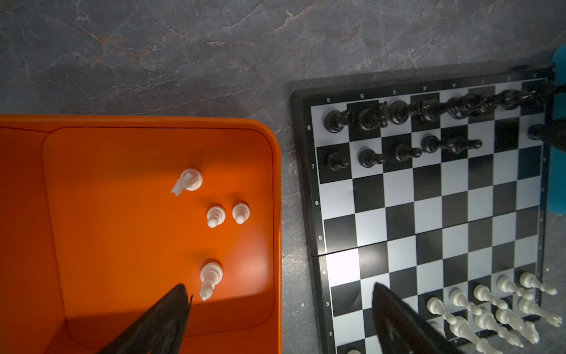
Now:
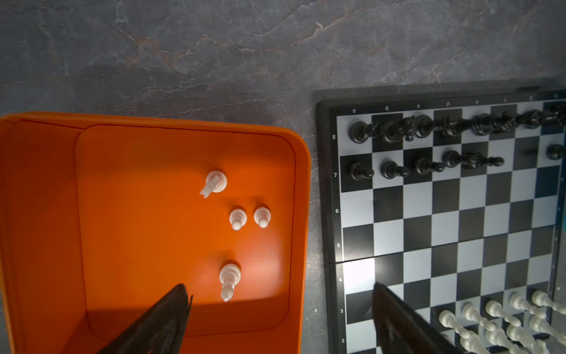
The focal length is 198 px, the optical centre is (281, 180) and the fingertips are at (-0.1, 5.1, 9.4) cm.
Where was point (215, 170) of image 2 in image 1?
[189, 168]
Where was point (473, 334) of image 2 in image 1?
[462, 320]
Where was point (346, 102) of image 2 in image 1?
[319, 91]
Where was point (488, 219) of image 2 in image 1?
[472, 203]
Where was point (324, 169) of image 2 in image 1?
[302, 161]
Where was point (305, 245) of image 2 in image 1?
[281, 239]
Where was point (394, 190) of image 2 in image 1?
[374, 179]
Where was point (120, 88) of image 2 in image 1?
[86, 88]
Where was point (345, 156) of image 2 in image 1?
[322, 146]
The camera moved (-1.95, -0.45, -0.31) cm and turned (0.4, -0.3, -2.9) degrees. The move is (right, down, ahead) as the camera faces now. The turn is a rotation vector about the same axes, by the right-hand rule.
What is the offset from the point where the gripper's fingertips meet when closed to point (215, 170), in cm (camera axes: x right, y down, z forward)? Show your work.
Same point in image 1: (189, 168)
Lens distortion: small
Corrected for the turn = (189, 168) rotated by (-0.4, 0.3, 2.9) degrees = (191, 165)
Shift in x = 191 - 215 = -24 px
Pixels from centre = 191 - 281 = -90 px
Depth = (focal length · move right - pixels from centre · move ahead) / shift = (198 · (-1.95) - (-90) · (-0.31)) / (-24) = (-386.1 - 27.9) / (-24) = -414 / (-24) = 17.2 cm
Right of the camera = (x - centre x) · depth / focal length = (215 - 281) · 17.2 / 198 = -5.7 cm
Down from the camera = (y - centre y) · depth / focal length = (170 - 180) · 17.2 / 198 = -0.9 cm
From the fingertips = (right, down, depth) - fingertips = (-5.7, -0.9, 17.2) - (-0.1, 5.1, 9.4) = (-5.6, -6.0, 7.8) cm
Between the fingers? no
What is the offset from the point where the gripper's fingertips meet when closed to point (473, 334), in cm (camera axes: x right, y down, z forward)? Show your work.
Same point in image 1: (462, 320)
Lens distortion: small
Corrected for the turn = (462, 320) rotated by (-0.4, 0.3, 2.9) degrees = (457, 332)
Shift in x = 457 - 473 = -16 px
Pixels from centre = 457 - 281 = 176 px
Depth = (focal length · move right - pixels from centre · move ahead) / shift = (198 · (-1.95) - 176 · (-0.31)) / (-16) = (-386.1 - (-54.56)) / (-16) = -331.54 / (-16) = 20.7 cm
Right of the camera ≈ 20.2 cm
Down from the camera ≈ 15.2 cm
From the fingertips = (right, down, depth) - fingertips = (20.2, 15.2, 20.7) - (-0.1, 5.1, 9.4) = (20.3, 10.1, 11.3) cm
Between the fingers? no
